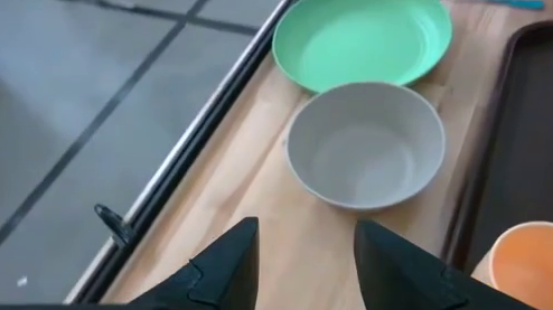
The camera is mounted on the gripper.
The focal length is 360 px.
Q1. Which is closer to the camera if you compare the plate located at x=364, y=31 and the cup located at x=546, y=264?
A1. The cup.

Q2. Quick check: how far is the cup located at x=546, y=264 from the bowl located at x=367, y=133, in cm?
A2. 23.5 cm.

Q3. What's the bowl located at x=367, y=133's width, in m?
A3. 0.169 m.

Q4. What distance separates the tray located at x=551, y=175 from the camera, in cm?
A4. 39.6 cm.

